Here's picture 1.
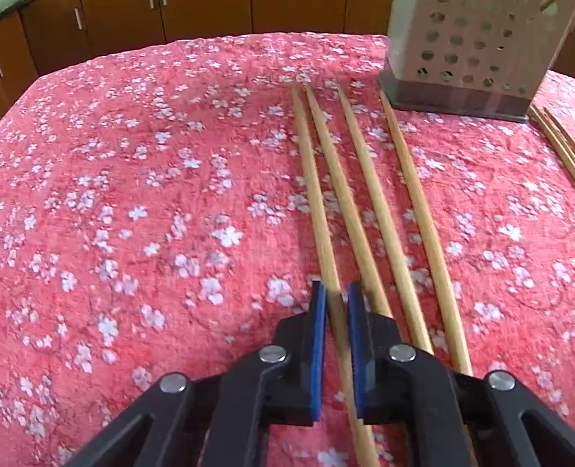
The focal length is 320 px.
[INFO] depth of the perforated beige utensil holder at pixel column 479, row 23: 14.7 centimeters
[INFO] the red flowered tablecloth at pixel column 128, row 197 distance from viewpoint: 17.2 centimeters
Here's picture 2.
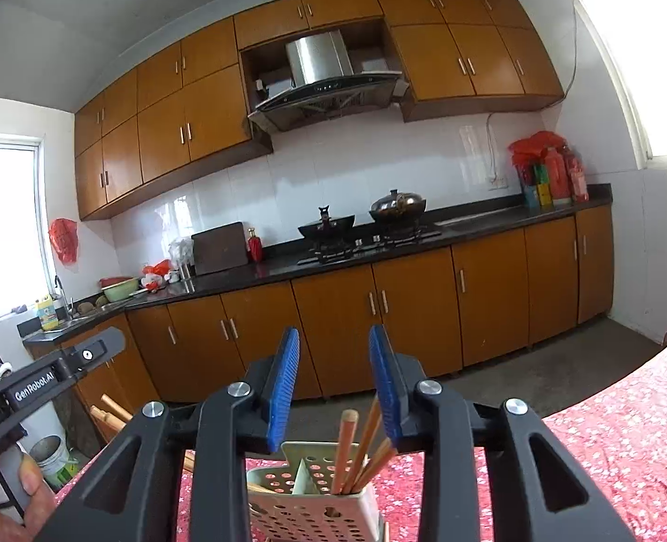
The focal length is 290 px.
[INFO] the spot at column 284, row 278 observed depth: 135.4 centimeters
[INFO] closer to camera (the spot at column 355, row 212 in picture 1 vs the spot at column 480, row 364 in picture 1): the spot at column 480, row 364 in picture 1
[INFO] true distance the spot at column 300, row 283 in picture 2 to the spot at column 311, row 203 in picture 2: 69.2 centimeters
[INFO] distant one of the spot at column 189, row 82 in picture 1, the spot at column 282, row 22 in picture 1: the spot at column 282, row 22 in picture 1
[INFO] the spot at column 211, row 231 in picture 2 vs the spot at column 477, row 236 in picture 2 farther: the spot at column 211, row 231 in picture 2
